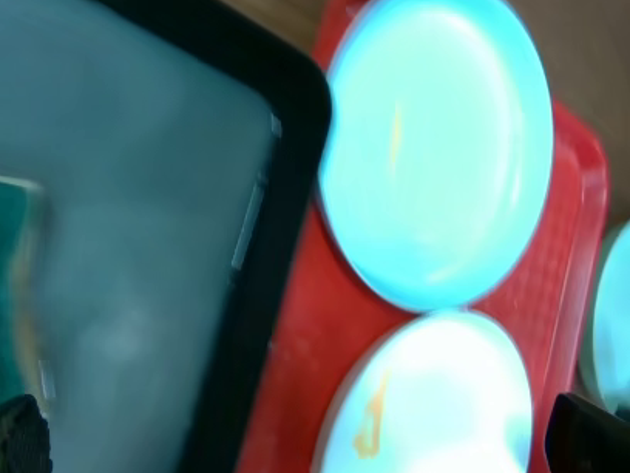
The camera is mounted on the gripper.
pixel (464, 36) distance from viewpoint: 311 millimeters
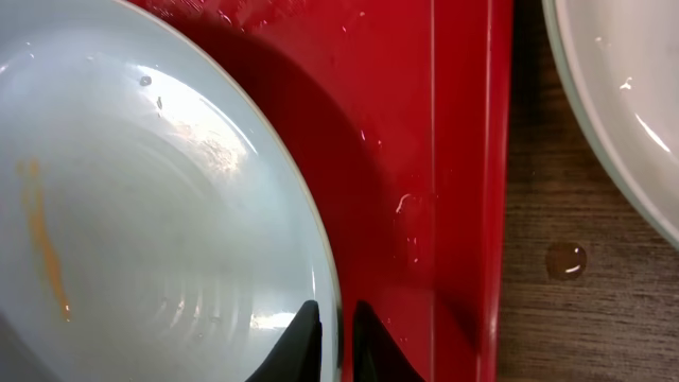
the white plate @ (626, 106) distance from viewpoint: 78 millimeters
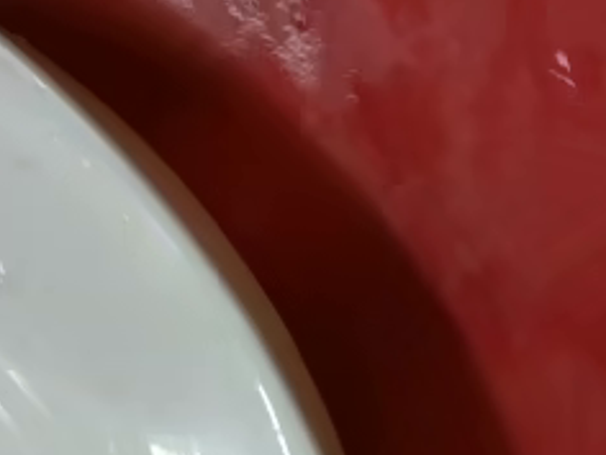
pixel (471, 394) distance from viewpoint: 96 millimeters
